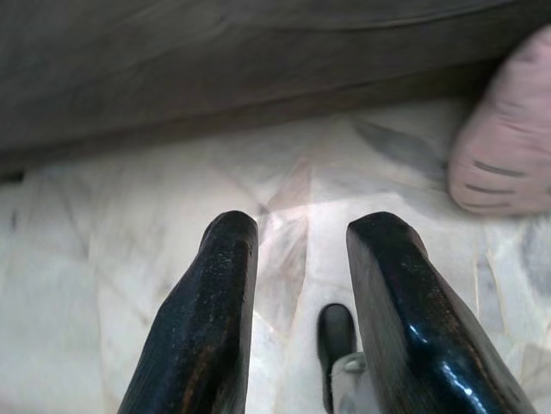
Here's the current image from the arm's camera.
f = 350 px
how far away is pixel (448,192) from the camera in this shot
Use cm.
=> Its depth is about 69.4 cm.
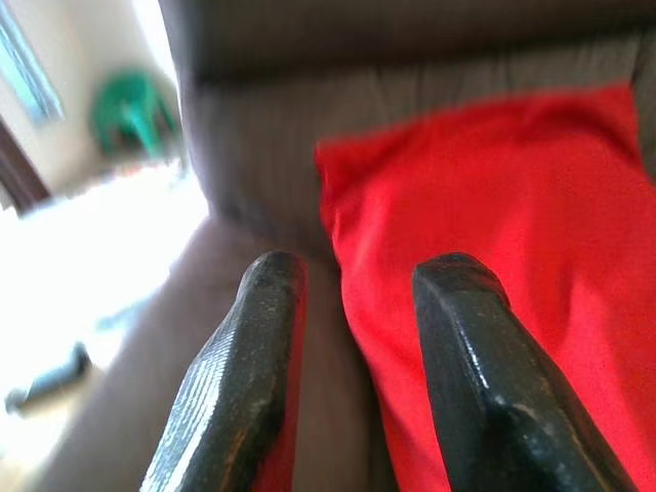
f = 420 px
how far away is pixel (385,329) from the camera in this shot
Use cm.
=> Its depth is about 42.3 cm.
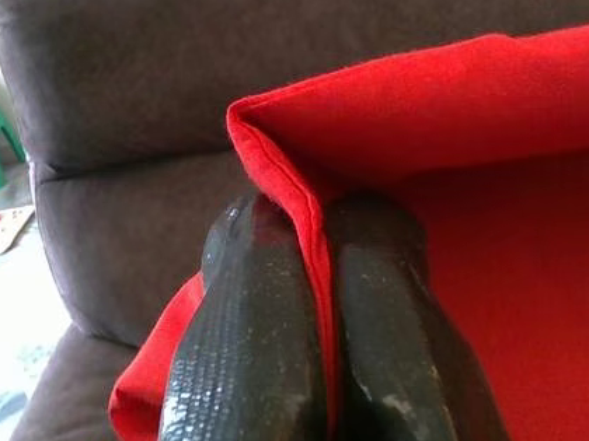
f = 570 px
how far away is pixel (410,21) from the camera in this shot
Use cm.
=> Its depth is about 52.1 cm.
